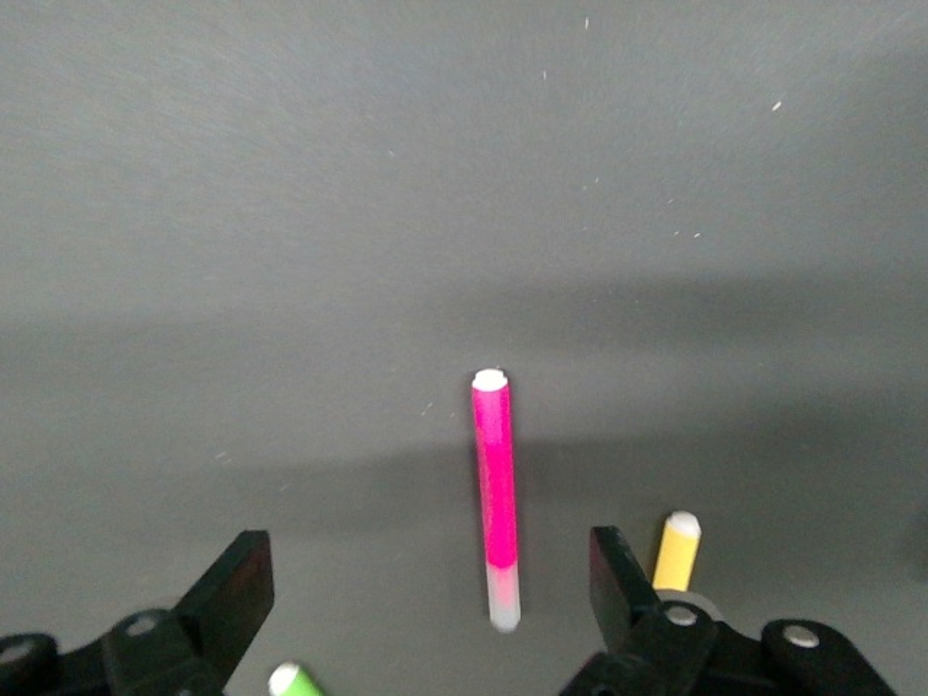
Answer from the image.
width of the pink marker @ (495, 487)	0.6 in
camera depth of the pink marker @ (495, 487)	9.9 in
